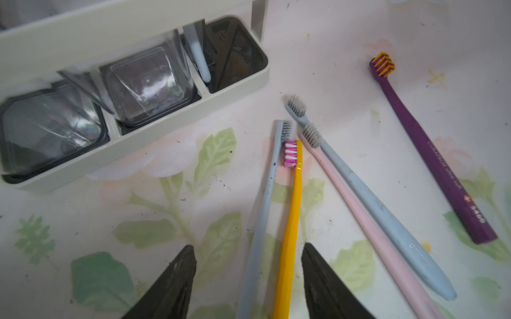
### Shift needed to aim at the purple toothbrush at pixel (382, 67), excluding any forward motion?
A. right by 5 inches; down by 3 inches B. left by 5 inches; up by 3 inches C. right by 5 inches; up by 3 inches D. left by 5 inches; down by 3 inches
C

### left or right of the gripper, the yellow toothbrush at pixel (293, 146)?
A. right B. left
A

### In image space from the wrist cam, does the gripper go up or down toward the yellow toothbrush at pixel (293, 146)?
A. up B. down
A

### How far in front of the end effector tip, along its axis, is the yellow toothbrush at pixel (293, 146)?
A. 5 inches B. 8 inches C. 3 inches D. 2 inches
C

### How much distance separates the camera from the purple toothbrush at pixel (382, 67)?
A. 3 inches B. 7 inches
B

